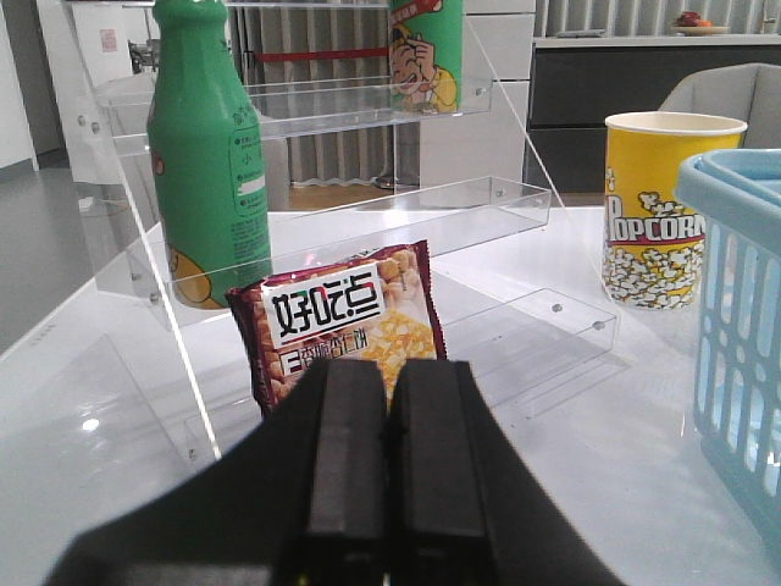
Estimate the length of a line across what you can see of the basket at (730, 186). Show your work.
Actual span ≈ 20.3 cm
Edges: (728, 150), (728, 486)
Span in pixels = 486 - 150 = 336 px
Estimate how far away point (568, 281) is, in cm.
66.3
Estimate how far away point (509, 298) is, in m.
0.625
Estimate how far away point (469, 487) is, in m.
0.077
